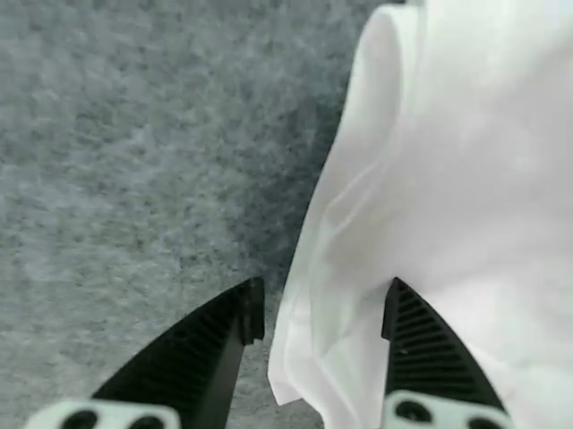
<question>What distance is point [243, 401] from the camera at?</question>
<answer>Point [243, 401] sits 6.5 inches from the camera.</answer>
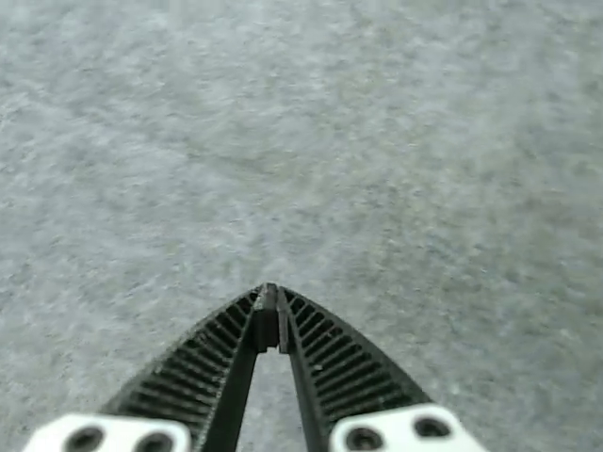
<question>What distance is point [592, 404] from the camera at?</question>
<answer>Point [592, 404] sits 6.9 inches from the camera.</answer>
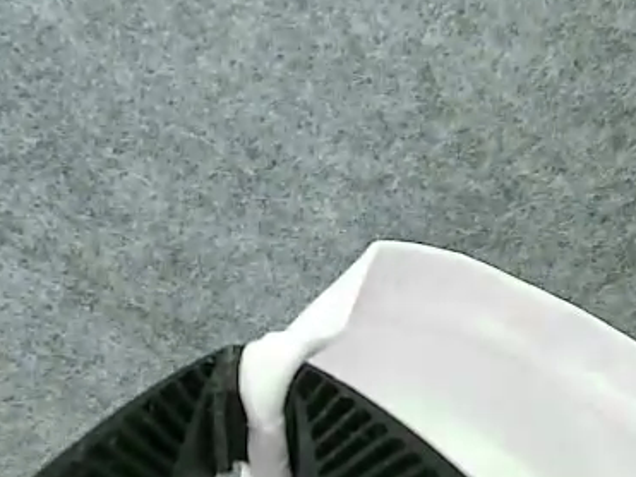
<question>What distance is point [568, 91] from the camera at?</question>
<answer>Point [568, 91] sits 7.3 inches from the camera.</answer>
